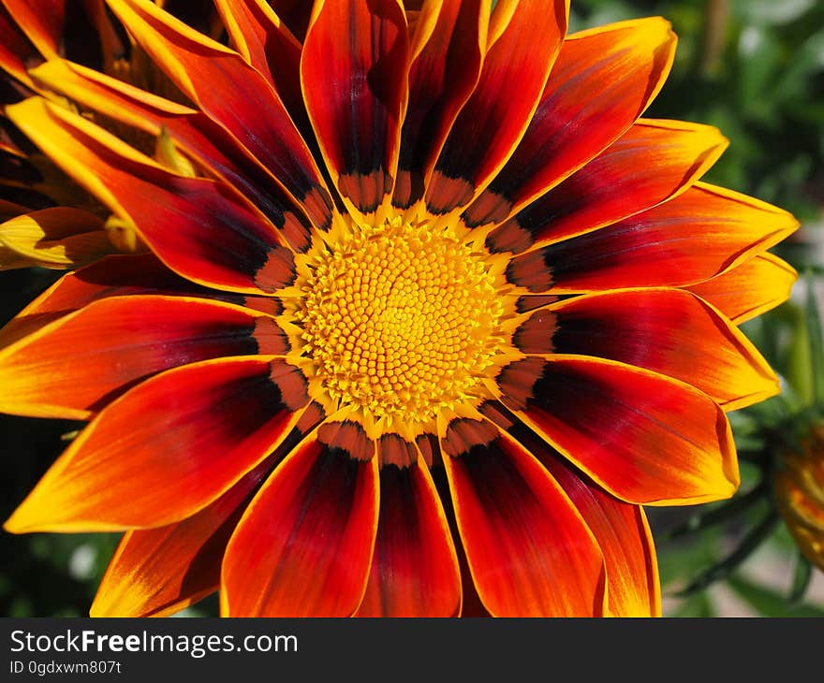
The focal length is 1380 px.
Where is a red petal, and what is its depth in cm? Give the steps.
Pixel: (166, 448)
Edge pixels: (8, 530), (301, 375)
Size in the image = sqrt((301 - 8)**2 + (530 - 375)**2) = 331 px
Real size ~ 3.0 cm
Distance = focal length * real size / size in the image = 1380 * 3.0 / 331 = 12.5 cm
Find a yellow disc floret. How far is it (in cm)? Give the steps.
Pixel: (400, 320)
Edge pixels: (301, 297), (501, 344)
Size in the image = sqrt((501 - 301)**2 + (344 - 297)**2) = 205 px
Real size ~ 2.2 cm
Distance = focal length * real size / size in the image = 1380 * 2.2 / 205 = 14.8 cm
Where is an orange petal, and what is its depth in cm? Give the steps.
Pixel: (658, 244)
Edge pixels: (509, 278), (790, 216)
Size in the image = sqrt((790 - 509)**2 + (278 - 216)**2) = 288 px
Real size ~ 3.0 cm
Distance = focal length * real size / size in the image = 1380 * 3.0 / 288 = 14.4 cm
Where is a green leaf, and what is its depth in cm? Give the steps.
Pixel: (732, 557)
Edge pixels: (677, 596), (777, 519)
Size in the image = sqrt((777 - 677)**2 + (596 - 519)**2) = 126 px
Real size ~ 1.5 cm
Distance = focal length * real size / size in the image = 1380 * 1.5 / 126 = 16.4 cm
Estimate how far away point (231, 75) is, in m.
0.128
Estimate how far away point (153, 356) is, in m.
0.127
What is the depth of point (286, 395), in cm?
14.1
